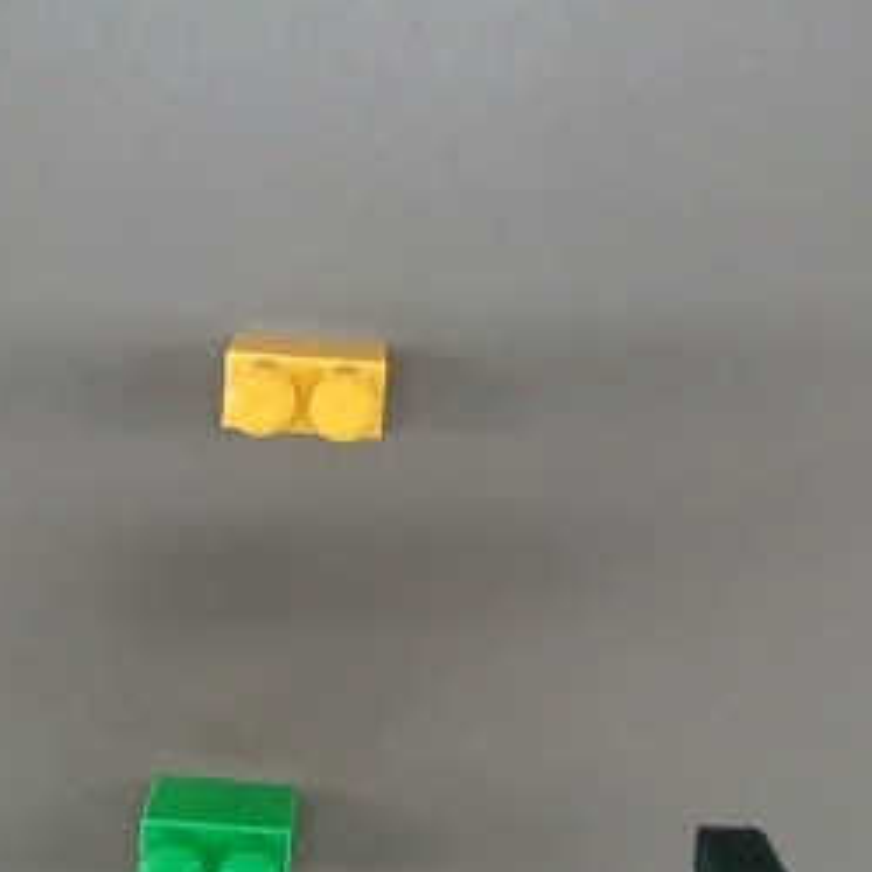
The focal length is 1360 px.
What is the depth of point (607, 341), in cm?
56.4
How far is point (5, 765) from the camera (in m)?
0.594
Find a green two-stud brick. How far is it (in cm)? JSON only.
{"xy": [215, 835], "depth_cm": 56.5}
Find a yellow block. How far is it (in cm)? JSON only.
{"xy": [292, 383], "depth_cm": 52.4}
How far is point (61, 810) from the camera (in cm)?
59.9
